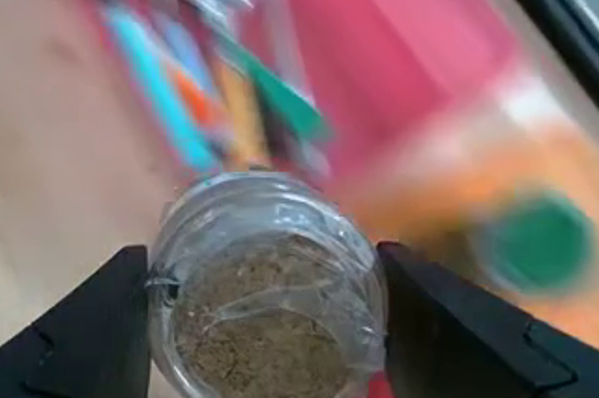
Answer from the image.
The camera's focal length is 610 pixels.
> To pick up the green lid located at (538, 243), how wide is it across, in cm? Tell me briefly.
4.2 centimeters or so.
> How far away does the jar located at (266, 288) sit from the point where this was shot, in cm? Tell me briefly.
Roughly 9.1 centimeters from the viewpoint.
> What's the depth to the green lid located at (538, 243), in cm? Tell me briefly.
I'd estimate 24.2 centimeters.
